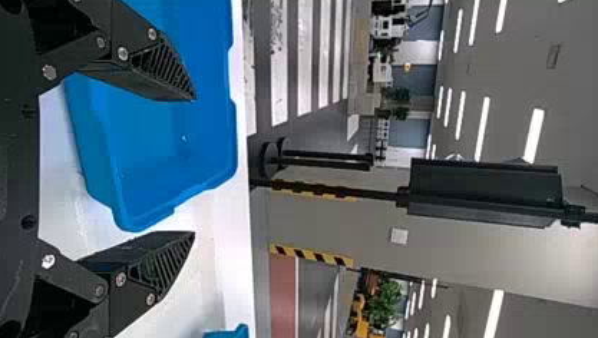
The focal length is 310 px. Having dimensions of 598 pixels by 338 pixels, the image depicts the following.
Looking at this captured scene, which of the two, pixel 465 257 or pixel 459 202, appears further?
pixel 465 257

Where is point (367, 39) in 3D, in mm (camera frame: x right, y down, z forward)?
(1619, -3059, 7241)

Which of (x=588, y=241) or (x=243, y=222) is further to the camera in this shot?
(x=588, y=241)

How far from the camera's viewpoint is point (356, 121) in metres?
8.076

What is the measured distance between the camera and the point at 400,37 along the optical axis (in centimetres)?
958.6

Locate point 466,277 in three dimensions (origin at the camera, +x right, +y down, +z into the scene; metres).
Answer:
(1.336, 0.863, 2.456)

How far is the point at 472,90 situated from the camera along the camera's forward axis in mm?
6673

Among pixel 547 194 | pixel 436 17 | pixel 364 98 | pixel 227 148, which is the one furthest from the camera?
pixel 436 17

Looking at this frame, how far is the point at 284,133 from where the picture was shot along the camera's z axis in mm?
3121

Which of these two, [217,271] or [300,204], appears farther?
[300,204]

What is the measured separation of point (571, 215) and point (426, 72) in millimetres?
10291

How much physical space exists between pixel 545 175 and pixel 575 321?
85.58 inches

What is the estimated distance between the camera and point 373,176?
9.497 ft

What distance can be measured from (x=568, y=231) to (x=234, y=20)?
263.6 cm

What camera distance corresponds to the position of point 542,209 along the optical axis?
4.882ft

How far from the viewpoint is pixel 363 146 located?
9.594 meters

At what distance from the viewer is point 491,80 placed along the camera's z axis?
5.516 metres

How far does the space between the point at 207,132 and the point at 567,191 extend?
3.276 metres

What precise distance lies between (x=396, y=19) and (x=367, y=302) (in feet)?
29.894

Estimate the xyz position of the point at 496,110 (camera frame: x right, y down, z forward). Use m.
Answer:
(3.287, -0.968, 5.095)

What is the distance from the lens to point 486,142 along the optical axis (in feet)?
17.763

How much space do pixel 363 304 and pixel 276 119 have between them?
30.564 ft

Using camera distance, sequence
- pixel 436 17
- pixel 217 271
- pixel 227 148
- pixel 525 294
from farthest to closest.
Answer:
1. pixel 436 17
2. pixel 525 294
3. pixel 217 271
4. pixel 227 148
